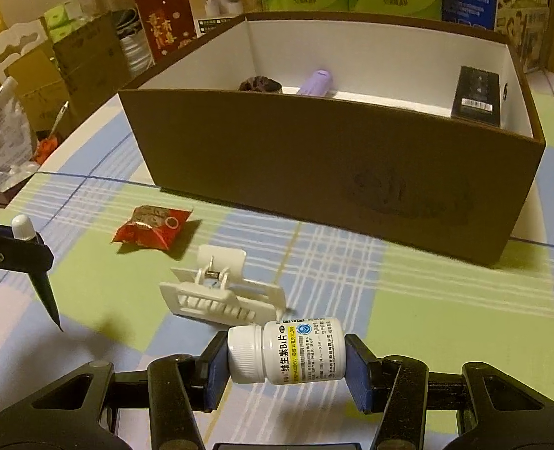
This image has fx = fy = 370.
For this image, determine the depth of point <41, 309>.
about 28.3 centimetres
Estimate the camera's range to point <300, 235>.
about 30.9 centimetres
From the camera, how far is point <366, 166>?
about 24.7 centimetres
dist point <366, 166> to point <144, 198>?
about 23.8 centimetres
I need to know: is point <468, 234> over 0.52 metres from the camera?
no
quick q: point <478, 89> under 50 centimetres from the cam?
yes
